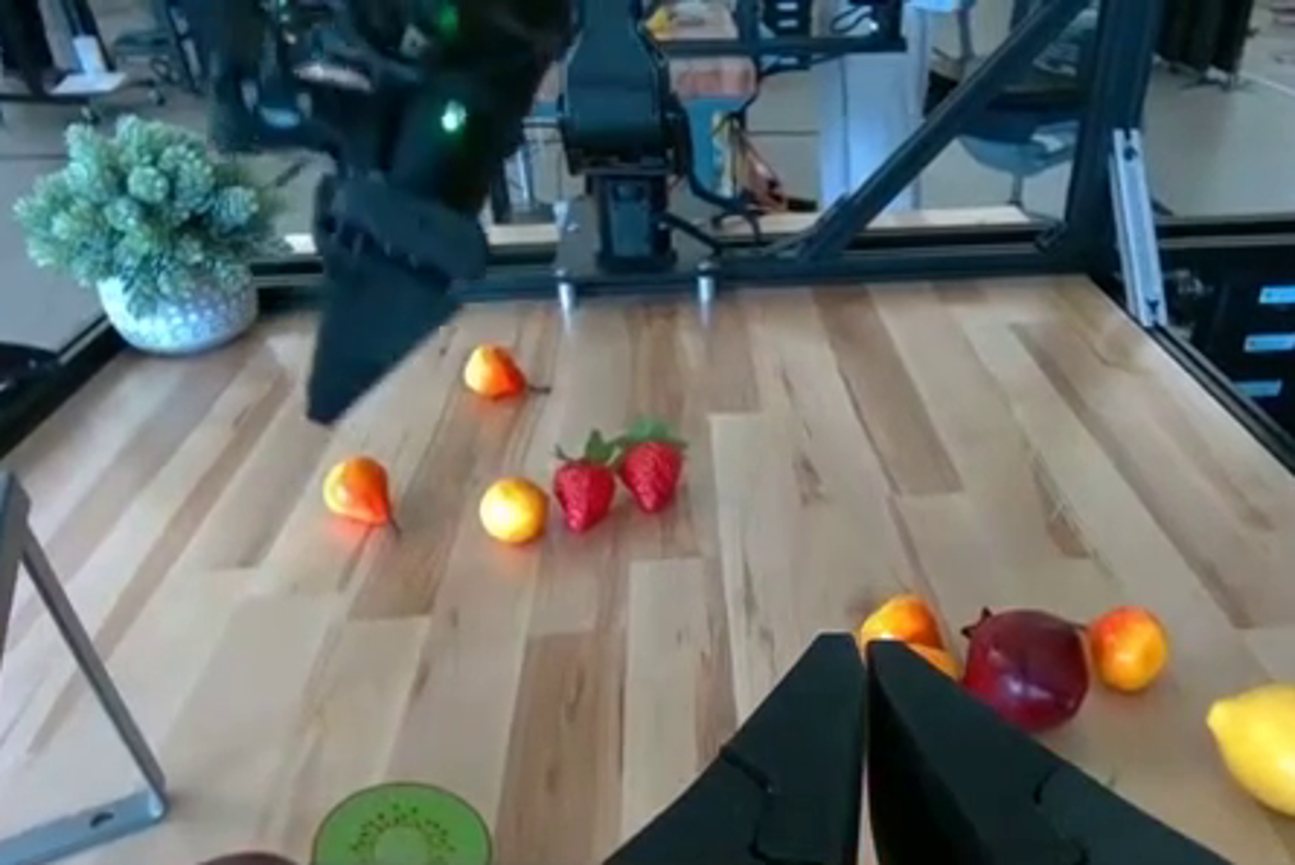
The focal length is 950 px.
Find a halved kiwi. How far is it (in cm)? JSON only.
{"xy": [400, 828], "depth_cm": 29.0}
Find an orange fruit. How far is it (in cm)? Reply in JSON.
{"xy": [510, 499], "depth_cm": 45.8}
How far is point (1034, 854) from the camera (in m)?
0.06
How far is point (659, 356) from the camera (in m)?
0.65
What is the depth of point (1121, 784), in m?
0.34
